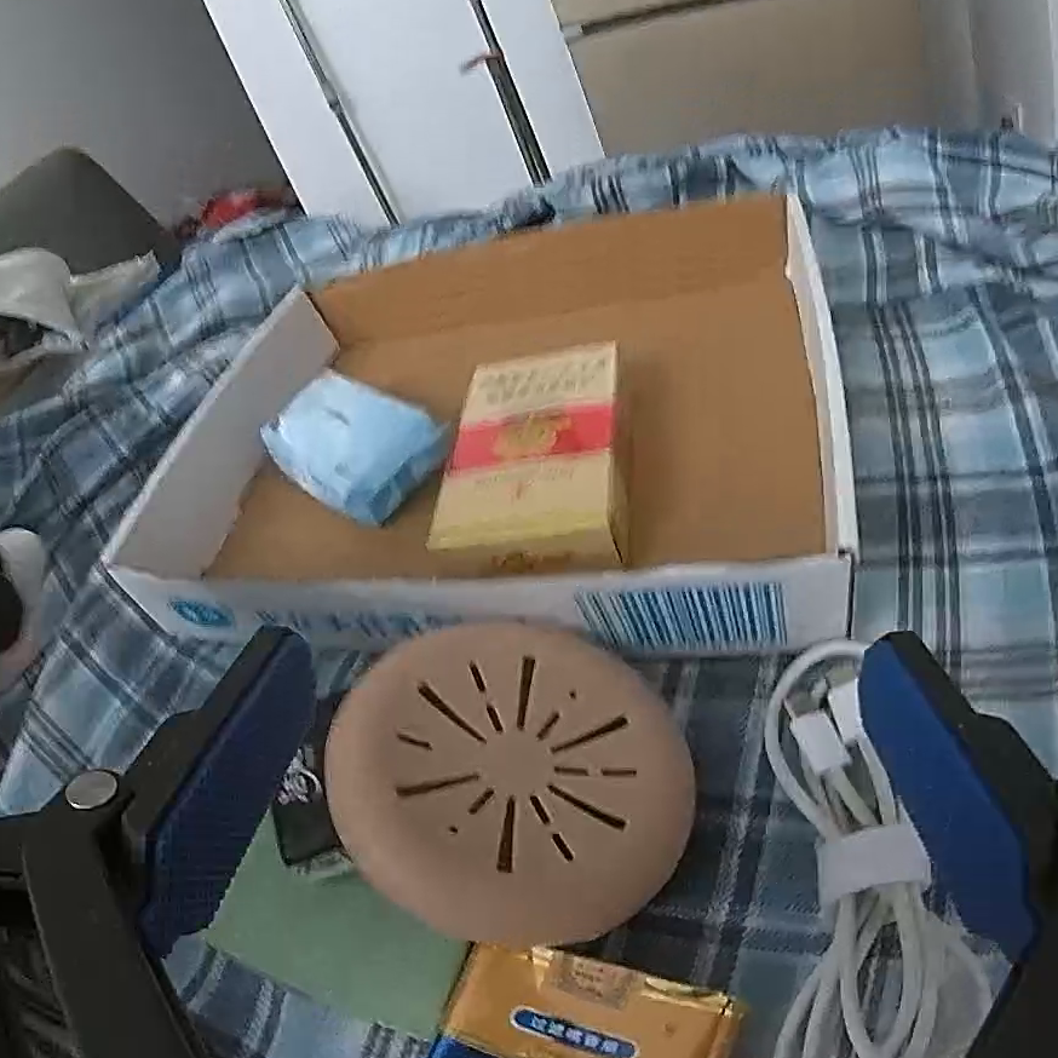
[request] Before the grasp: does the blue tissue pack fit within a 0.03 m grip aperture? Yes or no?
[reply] No
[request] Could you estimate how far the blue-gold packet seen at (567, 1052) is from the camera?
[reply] Roughly 0.106 m.
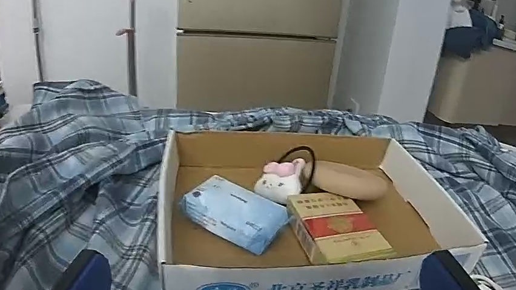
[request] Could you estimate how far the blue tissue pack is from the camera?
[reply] Roughly 0.280 m.
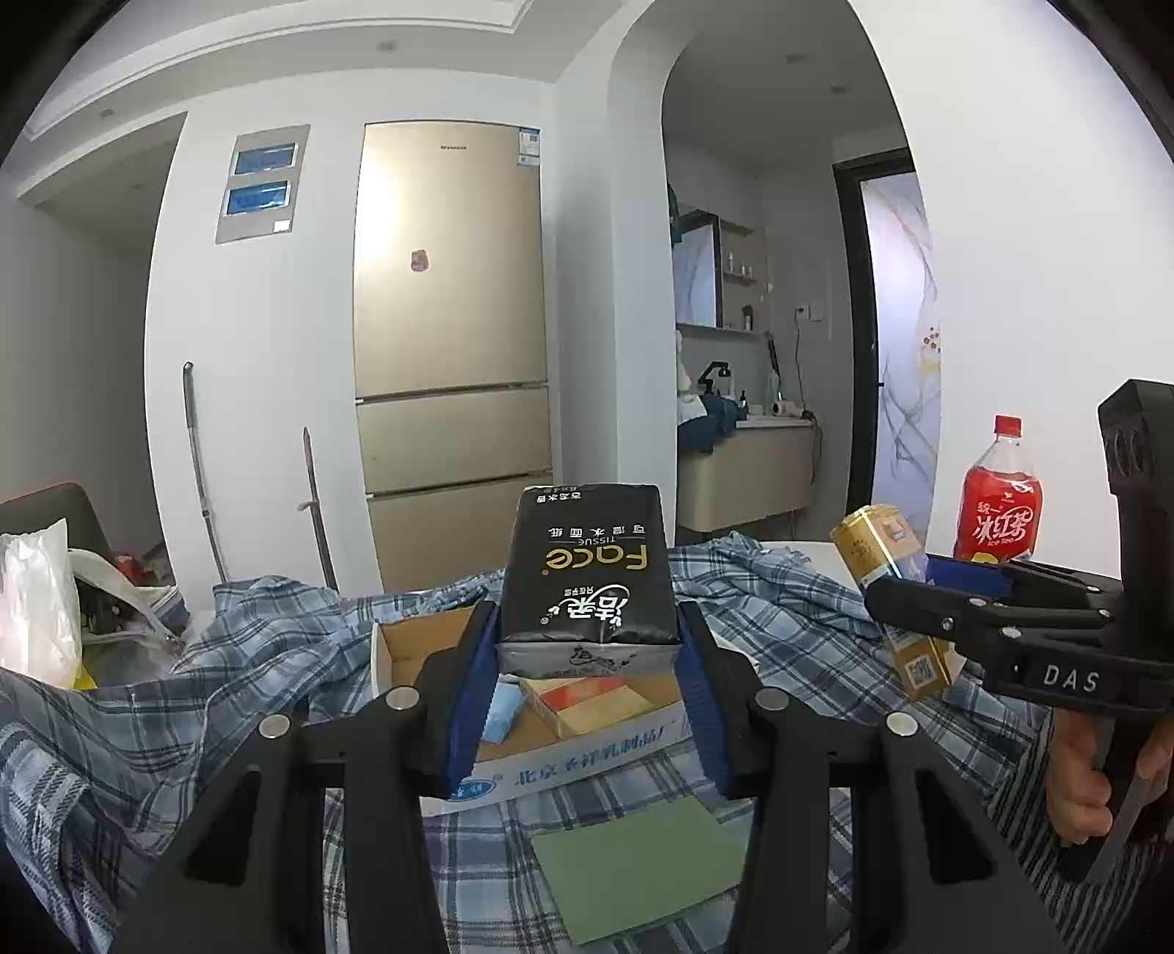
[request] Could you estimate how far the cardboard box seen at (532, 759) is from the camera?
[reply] Roughly 0.206 m.
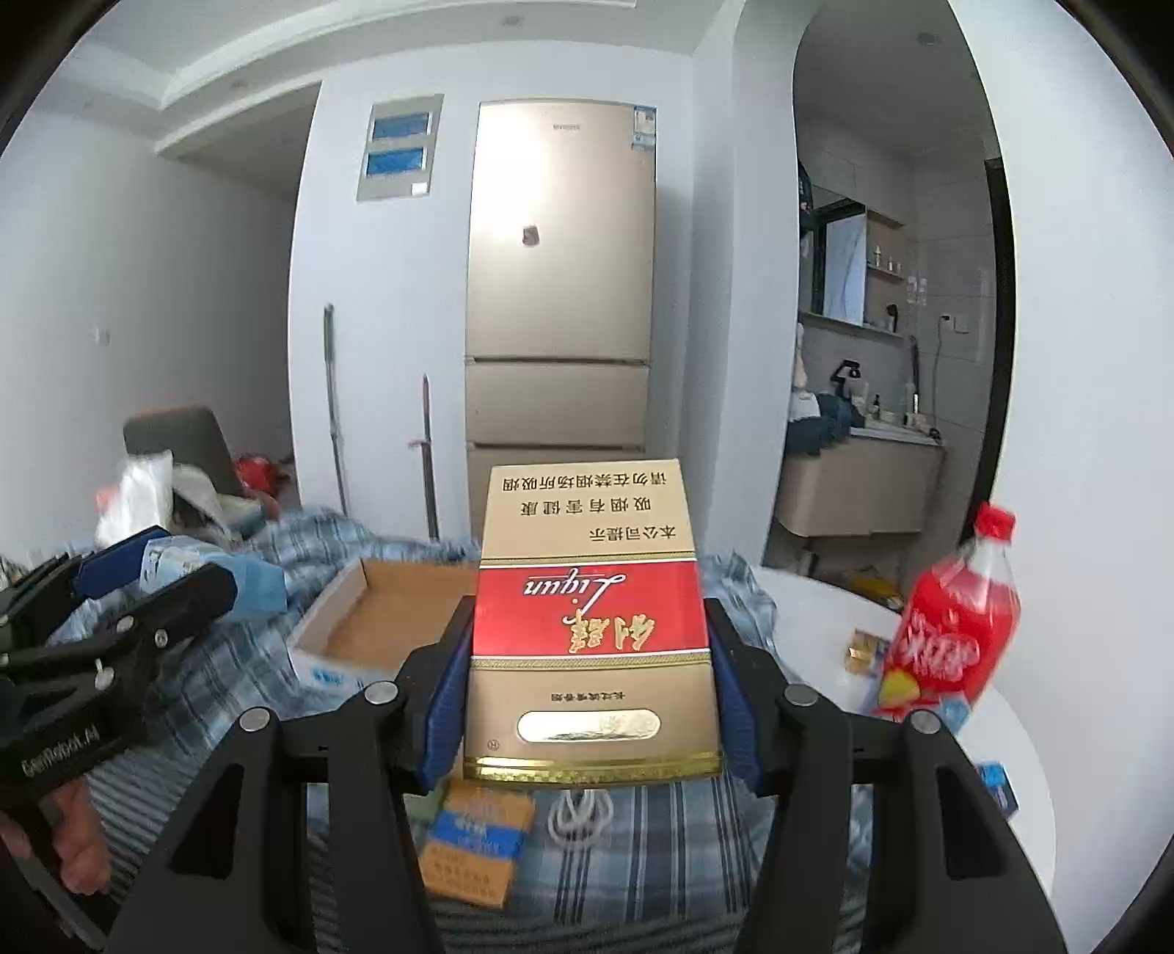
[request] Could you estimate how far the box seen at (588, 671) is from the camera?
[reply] Roughly 0.093 m.
